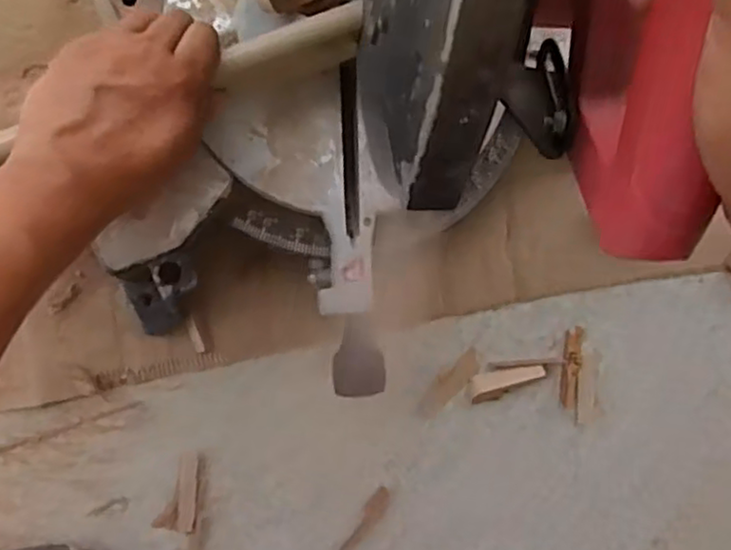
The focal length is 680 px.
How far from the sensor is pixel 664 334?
63.2cm

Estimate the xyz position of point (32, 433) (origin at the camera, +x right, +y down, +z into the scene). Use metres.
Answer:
(-0.262, 0.125, 0.532)

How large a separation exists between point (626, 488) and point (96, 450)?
464 mm

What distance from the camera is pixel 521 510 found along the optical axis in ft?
2.004

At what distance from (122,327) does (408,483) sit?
275mm

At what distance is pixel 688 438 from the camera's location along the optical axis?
0.634m

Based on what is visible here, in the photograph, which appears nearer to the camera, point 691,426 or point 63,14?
point 63,14

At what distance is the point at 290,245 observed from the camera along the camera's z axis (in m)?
0.525

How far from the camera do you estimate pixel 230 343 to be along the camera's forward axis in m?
0.560

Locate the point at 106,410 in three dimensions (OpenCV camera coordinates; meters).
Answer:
(-0.207, 0.108, 0.541)

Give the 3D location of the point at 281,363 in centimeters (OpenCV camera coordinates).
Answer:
(-7.0, 7.4, 56.9)

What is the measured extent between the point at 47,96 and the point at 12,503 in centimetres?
33.7

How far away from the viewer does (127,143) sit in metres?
0.372

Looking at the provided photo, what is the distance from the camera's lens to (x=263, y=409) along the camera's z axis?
22.31 inches

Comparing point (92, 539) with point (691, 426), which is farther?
point (691, 426)

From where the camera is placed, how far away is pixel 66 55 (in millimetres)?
378

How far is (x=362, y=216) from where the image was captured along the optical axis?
0.499m

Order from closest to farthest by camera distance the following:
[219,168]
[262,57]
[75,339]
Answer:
1. [262,57]
2. [219,168]
3. [75,339]

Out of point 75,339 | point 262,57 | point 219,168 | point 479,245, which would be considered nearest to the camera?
point 262,57

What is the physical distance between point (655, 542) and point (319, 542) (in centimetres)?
31.0

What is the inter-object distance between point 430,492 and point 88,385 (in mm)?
301

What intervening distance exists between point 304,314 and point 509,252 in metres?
0.189
